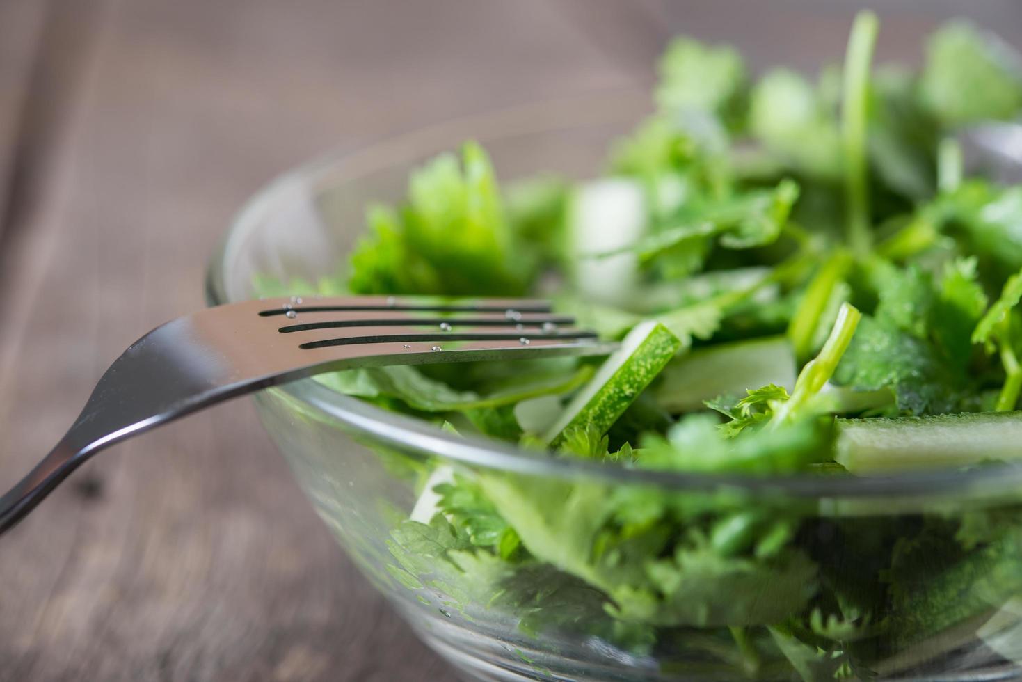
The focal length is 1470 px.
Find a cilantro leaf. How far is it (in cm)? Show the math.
Position in the image: (442, 236)
Edge pixels: (350, 271), (504, 211)
Span in the image = sqrt((504 - 350)**2 + (271 - 211)**2) = 165 px
Physical span ~ 3.2 cm
Distance = focal length * physical span / span in the image = 1470 * 3.2 / 165 = 28.5 cm
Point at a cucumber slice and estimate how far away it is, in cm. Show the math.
Position in the image: (725, 372)
Edge pixels: (654, 394), (794, 353)
Span in the image = sqrt((794 - 654)**2 + (394 - 353)**2) = 146 px
Physical span ~ 2.4 cm
Distance = focal length * physical span / span in the image = 1470 * 2.4 / 146 = 24.2 cm
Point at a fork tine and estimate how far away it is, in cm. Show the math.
Position in the image: (433, 337)
Edge pixels: (300, 337), (595, 335)
Span in the image = sqrt((595 - 300)**2 + (337 - 335)**2) = 295 px
Physical span ~ 4.5 cm
Distance = focal length * physical span / span in the image = 1470 * 4.5 / 295 = 22.4 cm
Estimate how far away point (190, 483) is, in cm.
29.8
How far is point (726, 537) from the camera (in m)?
0.18
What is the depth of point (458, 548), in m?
0.20
